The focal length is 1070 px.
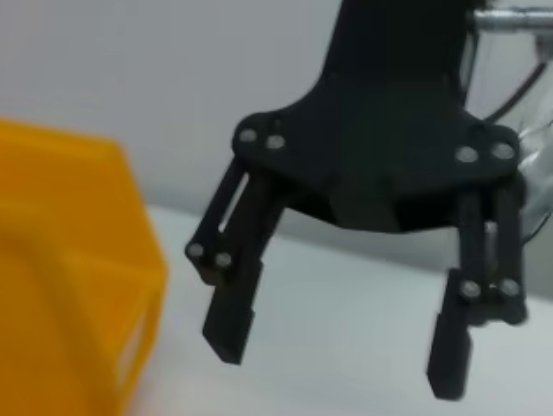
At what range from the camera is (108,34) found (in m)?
0.874

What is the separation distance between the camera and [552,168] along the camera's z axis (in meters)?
1.913

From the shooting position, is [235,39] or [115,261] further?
[235,39]

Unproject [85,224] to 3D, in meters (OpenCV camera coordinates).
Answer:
(-0.092, 0.008, 0.512)

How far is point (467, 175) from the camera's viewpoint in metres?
0.362

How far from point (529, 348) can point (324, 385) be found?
0.582 feet

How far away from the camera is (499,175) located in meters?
0.362

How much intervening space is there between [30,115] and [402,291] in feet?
1.150

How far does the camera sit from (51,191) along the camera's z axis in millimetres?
508

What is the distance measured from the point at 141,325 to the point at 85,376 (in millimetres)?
86

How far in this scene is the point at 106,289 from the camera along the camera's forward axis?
514 millimetres

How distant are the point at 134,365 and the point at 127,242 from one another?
6.7 cm

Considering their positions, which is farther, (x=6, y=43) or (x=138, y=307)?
(x=6, y=43)

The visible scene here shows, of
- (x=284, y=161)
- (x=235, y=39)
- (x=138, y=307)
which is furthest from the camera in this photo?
(x=235, y=39)

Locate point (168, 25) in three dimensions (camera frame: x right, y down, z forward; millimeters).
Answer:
(-88, -149, 868)

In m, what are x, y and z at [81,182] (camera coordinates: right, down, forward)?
(-0.093, -0.012, 0.507)

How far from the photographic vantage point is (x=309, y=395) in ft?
1.873

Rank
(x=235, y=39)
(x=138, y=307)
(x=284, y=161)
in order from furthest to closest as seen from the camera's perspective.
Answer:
(x=235, y=39) → (x=138, y=307) → (x=284, y=161)

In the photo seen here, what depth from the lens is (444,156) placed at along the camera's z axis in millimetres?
367

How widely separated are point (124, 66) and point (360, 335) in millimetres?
337

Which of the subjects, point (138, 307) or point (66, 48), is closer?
point (138, 307)

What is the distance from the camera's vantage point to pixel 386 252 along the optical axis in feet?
2.877

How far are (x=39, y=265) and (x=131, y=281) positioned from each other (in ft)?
0.436
